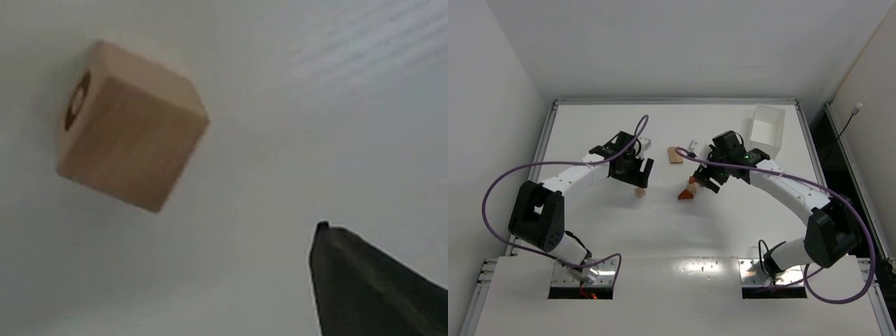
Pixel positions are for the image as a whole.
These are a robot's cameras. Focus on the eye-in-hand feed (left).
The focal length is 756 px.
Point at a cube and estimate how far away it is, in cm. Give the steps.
Pixel: (131, 126)
Opposite edges: (104, 192), (158, 63)
Size in the image = √((158 − 104)² + (192 − 63)²) = 140 px
Physical size ≈ 3.8 cm
Distance = focal length × physical size / size in the image = 756 × 3.8 / 140 = 20.5 cm
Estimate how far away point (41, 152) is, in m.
0.219
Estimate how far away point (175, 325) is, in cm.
24.9
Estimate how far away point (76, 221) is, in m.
0.229
